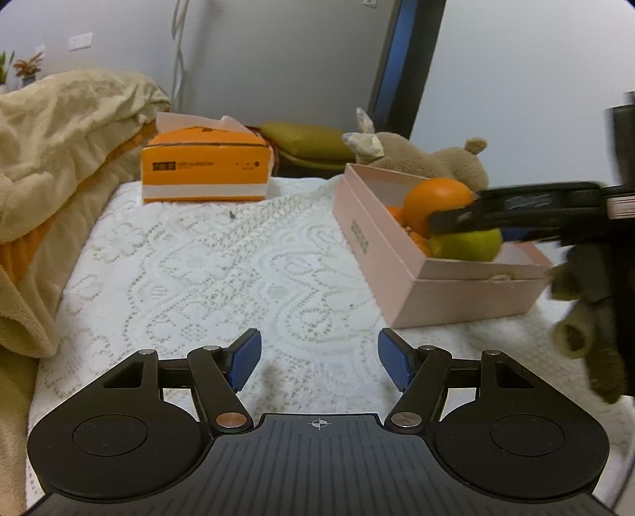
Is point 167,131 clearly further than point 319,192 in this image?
No

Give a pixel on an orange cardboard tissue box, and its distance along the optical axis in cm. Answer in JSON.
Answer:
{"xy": [204, 170], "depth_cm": 30.6}

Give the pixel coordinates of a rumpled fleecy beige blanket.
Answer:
(59,159)

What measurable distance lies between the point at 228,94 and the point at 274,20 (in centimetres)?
53.7

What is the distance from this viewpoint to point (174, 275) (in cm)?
22.3

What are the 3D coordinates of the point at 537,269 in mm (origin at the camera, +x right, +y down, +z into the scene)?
(217, 8, 236)

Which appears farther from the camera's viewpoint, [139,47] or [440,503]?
[139,47]

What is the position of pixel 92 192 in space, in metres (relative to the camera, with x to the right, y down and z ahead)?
(-0.264, -0.081, 0.265)

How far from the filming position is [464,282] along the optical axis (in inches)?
8.29

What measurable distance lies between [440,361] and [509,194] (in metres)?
0.106

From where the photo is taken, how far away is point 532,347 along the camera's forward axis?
0.233m

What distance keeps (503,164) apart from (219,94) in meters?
1.541

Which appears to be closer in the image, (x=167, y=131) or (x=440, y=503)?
(x=440, y=503)

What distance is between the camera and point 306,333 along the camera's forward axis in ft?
0.676

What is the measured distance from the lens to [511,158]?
0.593m

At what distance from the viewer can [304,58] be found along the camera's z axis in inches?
58.86

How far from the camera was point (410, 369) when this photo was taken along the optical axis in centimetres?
10.2

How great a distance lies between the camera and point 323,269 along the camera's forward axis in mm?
270

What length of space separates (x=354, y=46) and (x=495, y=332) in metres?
1.933
